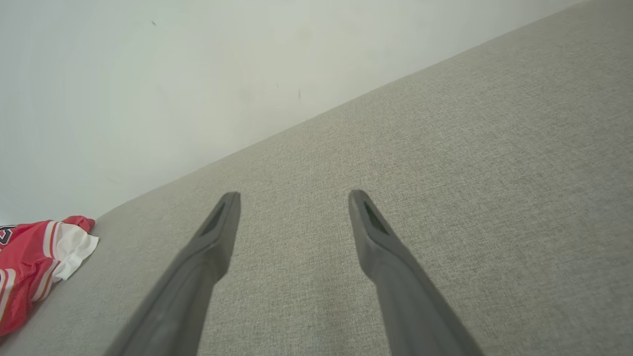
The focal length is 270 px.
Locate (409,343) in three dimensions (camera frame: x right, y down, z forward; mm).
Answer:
(22, 38, 61)

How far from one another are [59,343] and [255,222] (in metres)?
0.263

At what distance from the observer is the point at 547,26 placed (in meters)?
0.334

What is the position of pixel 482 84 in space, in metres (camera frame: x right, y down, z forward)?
(0.170, -0.096, 0.283)

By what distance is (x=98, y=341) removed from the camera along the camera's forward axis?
236mm

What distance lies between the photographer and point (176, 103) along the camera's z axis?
0.605m

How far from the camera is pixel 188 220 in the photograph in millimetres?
329

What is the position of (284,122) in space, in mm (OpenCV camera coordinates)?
(-75, -129, 625)

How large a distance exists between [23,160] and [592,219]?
1128 millimetres

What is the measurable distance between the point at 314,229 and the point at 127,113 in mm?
629

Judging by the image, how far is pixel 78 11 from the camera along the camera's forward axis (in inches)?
19.82

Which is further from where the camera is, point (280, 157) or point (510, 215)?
point (280, 157)

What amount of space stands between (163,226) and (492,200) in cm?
36.7

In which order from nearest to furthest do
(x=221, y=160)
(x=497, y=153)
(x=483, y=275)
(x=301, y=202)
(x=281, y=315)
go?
1. (x=483, y=275)
2. (x=281, y=315)
3. (x=497, y=153)
4. (x=301, y=202)
5. (x=221, y=160)

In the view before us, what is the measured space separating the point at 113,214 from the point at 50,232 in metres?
0.112

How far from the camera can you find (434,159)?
224 millimetres

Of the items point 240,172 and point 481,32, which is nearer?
point 240,172

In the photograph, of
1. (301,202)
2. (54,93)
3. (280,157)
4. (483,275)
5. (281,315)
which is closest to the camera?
(483,275)

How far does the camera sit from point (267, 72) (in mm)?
569

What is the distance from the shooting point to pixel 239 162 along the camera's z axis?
1.323 feet

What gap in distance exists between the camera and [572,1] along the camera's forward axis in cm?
48.2

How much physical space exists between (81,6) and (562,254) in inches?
30.92

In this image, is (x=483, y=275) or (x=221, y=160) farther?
(x=221, y=160)
